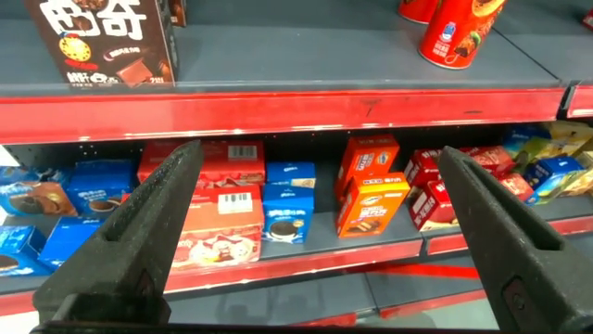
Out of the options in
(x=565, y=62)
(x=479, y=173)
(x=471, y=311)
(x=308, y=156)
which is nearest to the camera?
(x=479, y=173)

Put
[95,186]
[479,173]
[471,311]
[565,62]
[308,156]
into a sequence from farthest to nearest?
1. [471,311]
2. [308,156]
3. [95,186]
4. [565,62]
5. [479,173]

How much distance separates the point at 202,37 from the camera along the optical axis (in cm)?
34.1

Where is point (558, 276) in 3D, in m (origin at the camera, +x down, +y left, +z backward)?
(0.025, -0.063, -0.072)

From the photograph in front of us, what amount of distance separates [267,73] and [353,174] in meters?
0.367

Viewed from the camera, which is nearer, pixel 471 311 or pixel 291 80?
pixel 291 80

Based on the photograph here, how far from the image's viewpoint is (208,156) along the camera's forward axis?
1.875 feet

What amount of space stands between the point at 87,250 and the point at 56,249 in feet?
1.888

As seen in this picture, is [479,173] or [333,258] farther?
[333,258]

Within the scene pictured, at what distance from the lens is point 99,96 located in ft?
0.851

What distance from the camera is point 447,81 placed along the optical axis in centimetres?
34.0

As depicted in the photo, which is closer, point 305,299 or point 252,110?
point 252,110

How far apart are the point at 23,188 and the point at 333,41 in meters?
0.603

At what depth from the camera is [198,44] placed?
1.087ft

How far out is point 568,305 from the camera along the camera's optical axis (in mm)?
67

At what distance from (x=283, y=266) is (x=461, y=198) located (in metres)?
0.551

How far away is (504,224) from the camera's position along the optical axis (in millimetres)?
88

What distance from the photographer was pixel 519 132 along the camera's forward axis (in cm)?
74.1

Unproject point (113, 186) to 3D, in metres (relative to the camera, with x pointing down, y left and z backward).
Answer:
(0.028, 0.342, -0.567)

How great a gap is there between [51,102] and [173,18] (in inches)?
6.34

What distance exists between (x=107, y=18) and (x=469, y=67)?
1.248 ft

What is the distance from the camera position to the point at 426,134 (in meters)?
0.795

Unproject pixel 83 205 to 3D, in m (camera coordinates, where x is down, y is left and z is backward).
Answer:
(0.066, 0.409, -0.583)
